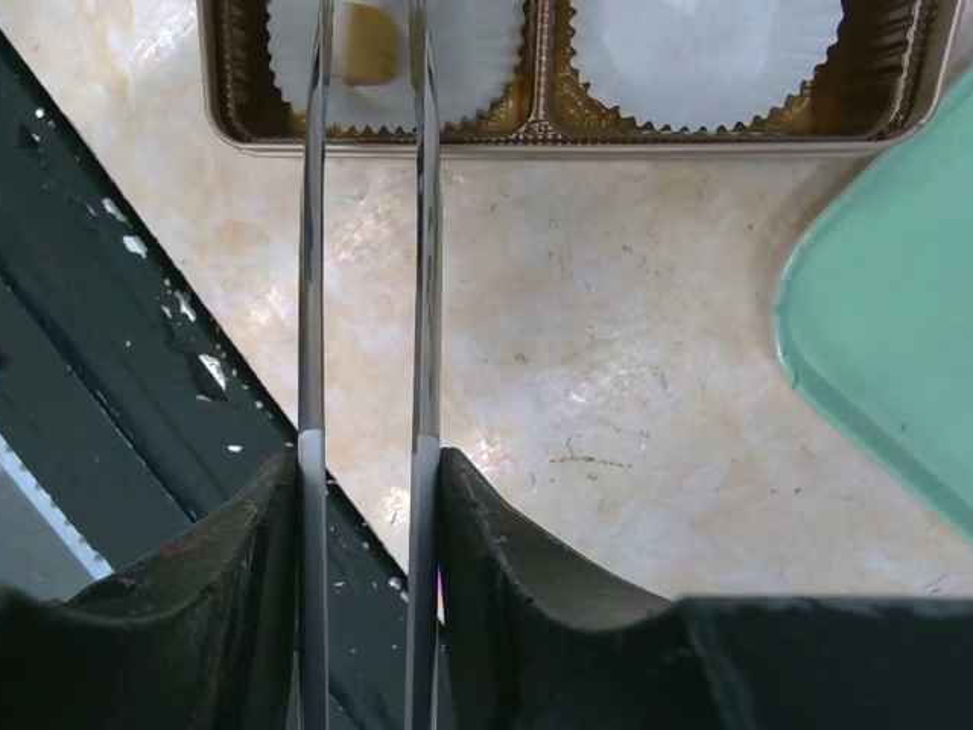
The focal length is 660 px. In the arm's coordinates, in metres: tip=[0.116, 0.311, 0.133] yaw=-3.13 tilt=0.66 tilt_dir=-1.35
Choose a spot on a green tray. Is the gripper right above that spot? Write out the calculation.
Green tray: at (908, 285)
Where the gripper would land: (425, 354)
Offset right in the image ≈ 0.168 m
Offset up in the image ≈ 0.033 m
Image right, in the arm's axes = (cos(yaw), sin(yaw)) = (cos(-3.13), sin(-3.13)) = (-1.000, -0.012)
Image up, in the arm's axes = (-sin(yaw), cos(yaw)) = (0.012, -1.000)
Move = offset right × image right + offset up × image up = 0.168 × (-1.000, -0.012) + 0.033 × (0.012, -1.000) = (-0.168, -0.035) m
New position = tip + move = (0.116, 0.311) + (-0.168, -0.035) = (-0.052, 0.276) m
Length of the move = √((-0.168)² + (-0.035)²) = 0.172 m
Lined up (within 0.02 m)? 0.172 ≥ 0.02, so no
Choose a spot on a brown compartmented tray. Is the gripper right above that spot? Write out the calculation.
Brown compartmented tray: at (867, 99)
Where the gripper would land: (425, 354)
Offset right in the image ≈ 0.126 m
Offset up in the image ≈ 0.088 m
Image right, in the arm's axes = (cos(yaw), sin(yaw)) = (cos(-3.13), sin(-3.13)) = (-1.000, -0.012)
Image up, in the arm's axes = (-sin(yaw), cos(yaw)) = (0.012, -1.000)
Move = offset right × image right + offset up × image up = 0.126 × (-1.000, -0.012) + 0.088 × (0.012, -1.000) = (-0.125, -0.090) m
New position = tip + move = (0.116, 0.311) + (-0.125, -0.090) = (-0.009, 0.221) m
Length of the move = √((-0.125)² + (-0.090)²) = 0.154 m
Lined up (within 0.02 m)? 0.154 ≥ 0.02, so no
